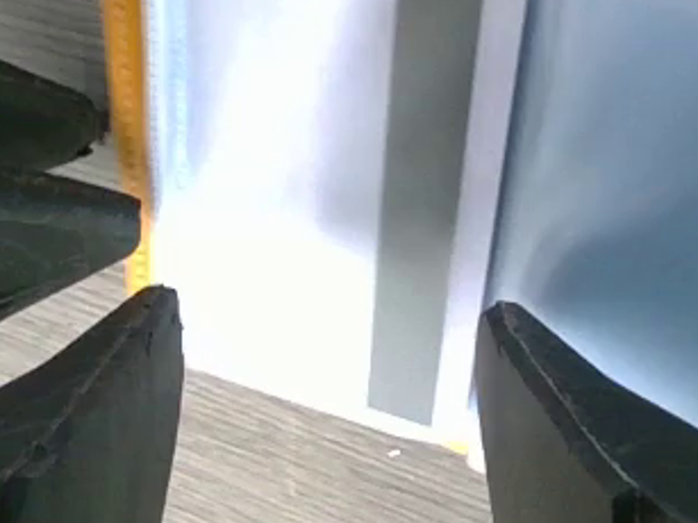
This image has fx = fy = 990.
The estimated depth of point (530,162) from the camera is 15.0 centimeters.
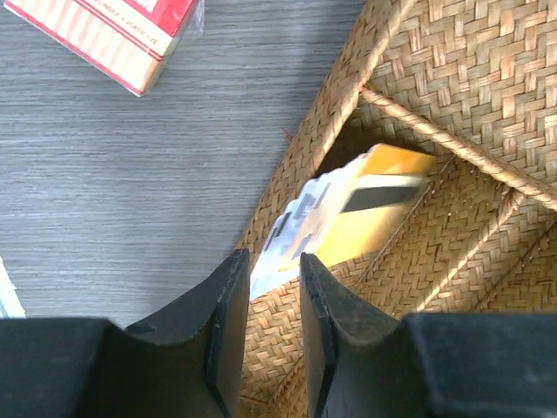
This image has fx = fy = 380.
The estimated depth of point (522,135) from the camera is 20.5 centimeters.
